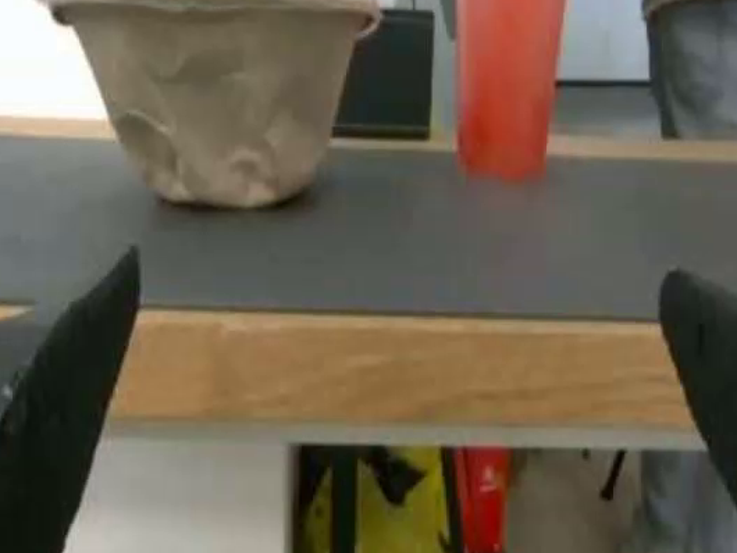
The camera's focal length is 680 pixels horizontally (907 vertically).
> whats closer to the camera the point at column 581, row 535 or the point at column 333, row 242
The point at column 333, row 242.
> How much distance separates the camera from the point at column 626, row 64 in cm? A rough figure will do.
Approx. 268cm.
> Identify the one closer to the camera: the point at column 264, row 84 or the point at column 292, row 471.
The point at column 264, row 84.
> What's the camera's distance to the point at column 235, row 409 in cm? A rough figure will do.
Approx. 18cm.
> How much distance separates the camera from the point at column 219, row 79 in cm? A rough figure will do.
Approx. 26cm.
